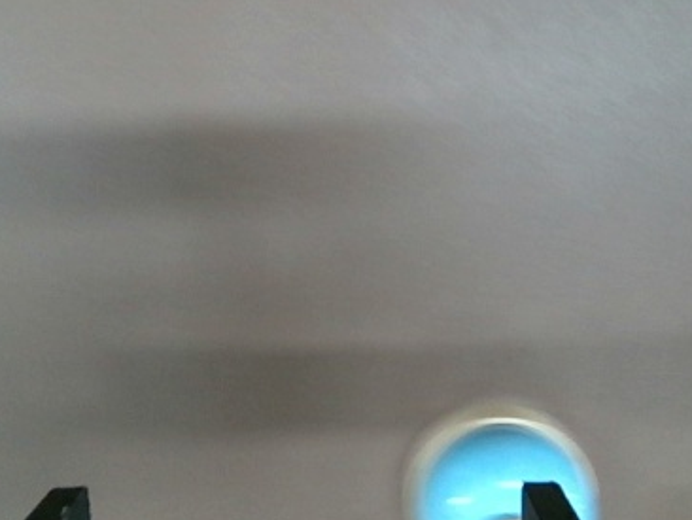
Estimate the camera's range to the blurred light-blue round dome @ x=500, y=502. 24.1 cm
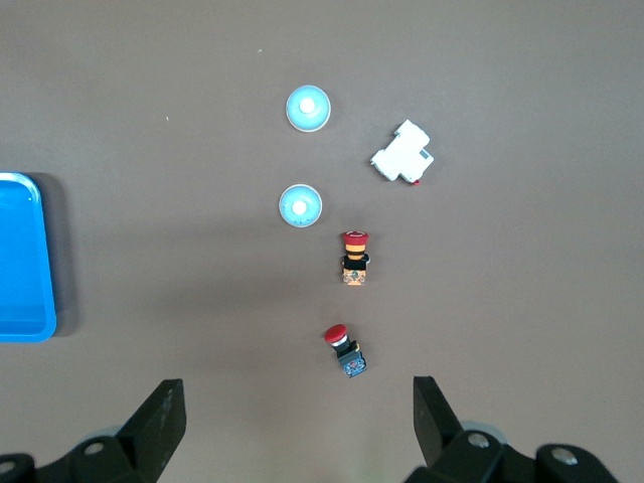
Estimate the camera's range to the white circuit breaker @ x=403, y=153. 53.9 cm
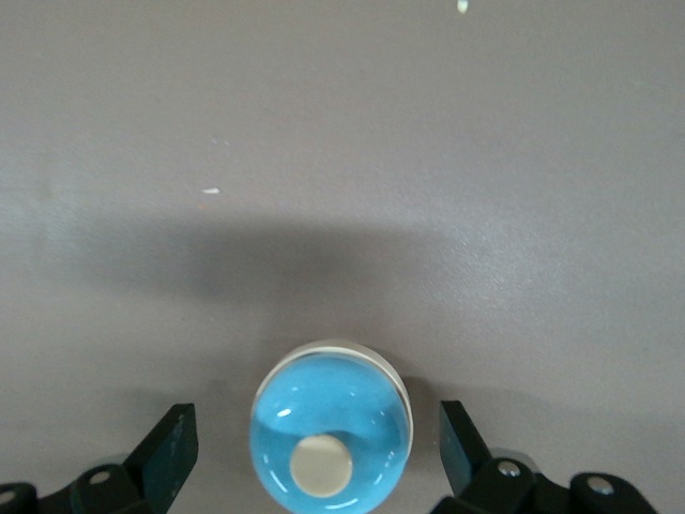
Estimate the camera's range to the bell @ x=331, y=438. 13.4 cm
